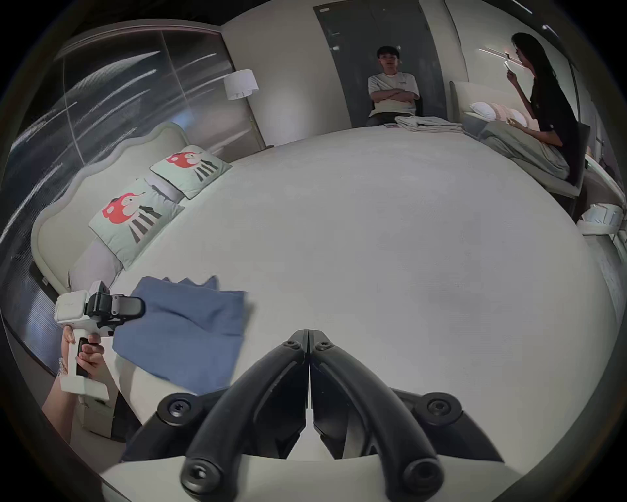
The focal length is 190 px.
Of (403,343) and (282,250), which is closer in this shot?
(403,343)

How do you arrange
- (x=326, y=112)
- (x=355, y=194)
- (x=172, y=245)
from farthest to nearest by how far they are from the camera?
(x=326, y=112) → (x=172, y=245) → (x=355, y=194)

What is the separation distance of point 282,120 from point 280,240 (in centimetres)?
275.6

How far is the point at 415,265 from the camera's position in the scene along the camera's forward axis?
213 millimetres

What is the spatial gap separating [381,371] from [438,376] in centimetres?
5.6

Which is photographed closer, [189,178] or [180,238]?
[180,238]

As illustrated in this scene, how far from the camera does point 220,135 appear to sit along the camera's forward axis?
66.76 inches

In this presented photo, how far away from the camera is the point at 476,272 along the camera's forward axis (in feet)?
0.571

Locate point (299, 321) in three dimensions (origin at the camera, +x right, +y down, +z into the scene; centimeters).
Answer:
(-1.7, 8.1, 20.6)

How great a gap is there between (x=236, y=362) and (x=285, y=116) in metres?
2.944

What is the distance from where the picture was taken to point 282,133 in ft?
7.949

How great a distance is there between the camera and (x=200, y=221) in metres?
0.550

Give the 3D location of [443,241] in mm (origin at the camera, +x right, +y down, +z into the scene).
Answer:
(186, -15, 224)

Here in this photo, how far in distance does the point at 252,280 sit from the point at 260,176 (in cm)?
54.4

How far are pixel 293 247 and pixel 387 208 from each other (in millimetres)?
180

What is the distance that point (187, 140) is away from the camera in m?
1.216

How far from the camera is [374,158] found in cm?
50.5

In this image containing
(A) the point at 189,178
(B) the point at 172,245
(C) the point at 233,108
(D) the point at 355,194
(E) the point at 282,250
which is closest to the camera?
(E) the point at 282,250

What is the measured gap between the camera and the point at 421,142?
549 millimetres

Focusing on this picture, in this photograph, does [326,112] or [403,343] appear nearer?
[403,343]

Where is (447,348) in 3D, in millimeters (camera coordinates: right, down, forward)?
(130, 94, 134)

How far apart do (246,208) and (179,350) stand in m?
0.388

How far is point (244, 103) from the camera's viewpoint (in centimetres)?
200.7
